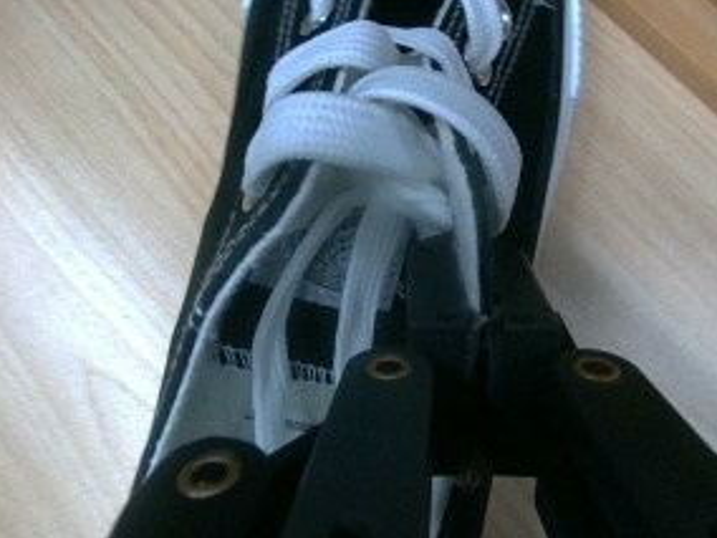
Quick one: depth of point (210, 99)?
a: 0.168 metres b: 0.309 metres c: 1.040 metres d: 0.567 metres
a: 0.168 metres

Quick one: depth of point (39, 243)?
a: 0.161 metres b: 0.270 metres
a: 0.161 metres

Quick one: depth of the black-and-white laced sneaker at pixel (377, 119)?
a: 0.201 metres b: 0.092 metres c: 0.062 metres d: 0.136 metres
b: 0.092 metres

